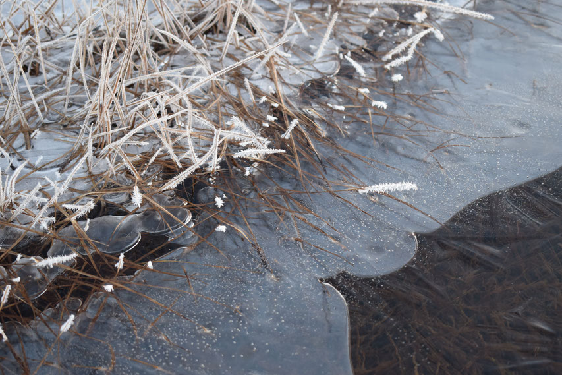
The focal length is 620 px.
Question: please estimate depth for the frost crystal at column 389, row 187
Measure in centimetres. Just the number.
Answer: 56.7

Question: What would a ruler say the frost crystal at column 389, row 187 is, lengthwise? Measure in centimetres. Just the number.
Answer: 5.5

